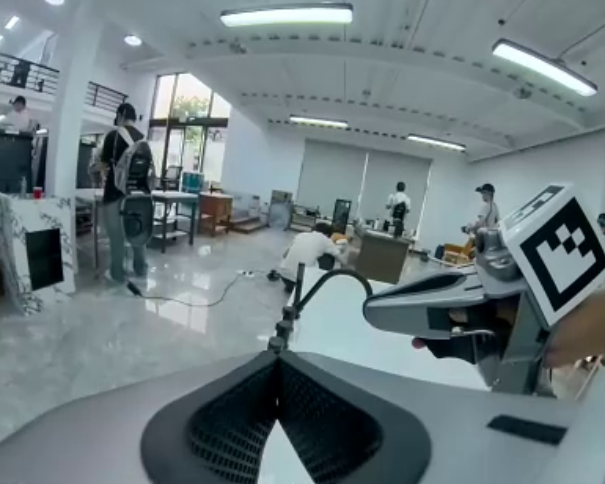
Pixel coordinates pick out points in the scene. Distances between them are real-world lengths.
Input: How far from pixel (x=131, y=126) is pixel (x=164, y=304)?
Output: Around 61.2 in.
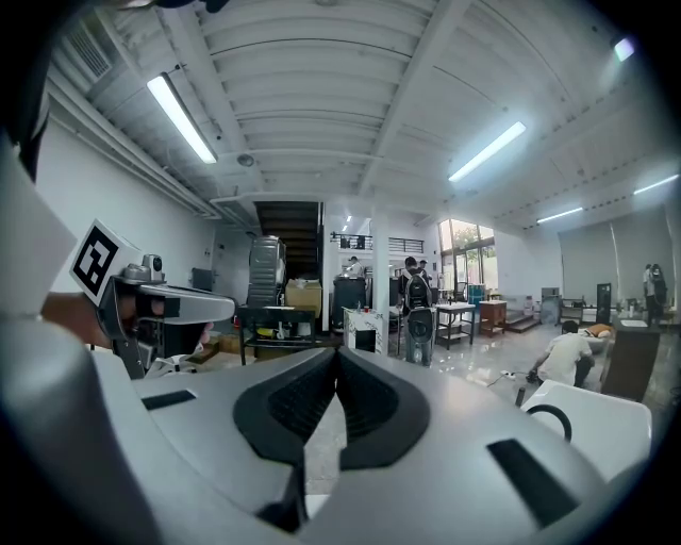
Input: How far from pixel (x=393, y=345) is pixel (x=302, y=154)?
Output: Around 133.3 in.
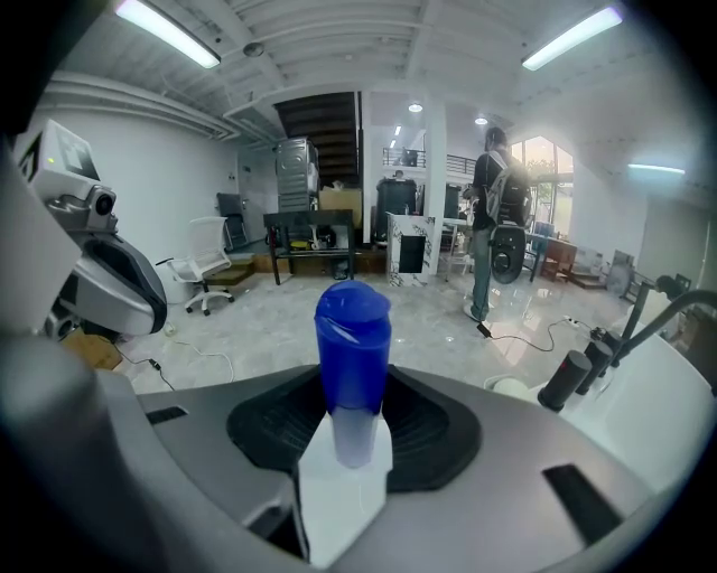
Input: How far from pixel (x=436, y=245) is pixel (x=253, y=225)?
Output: Around 162.7 in.
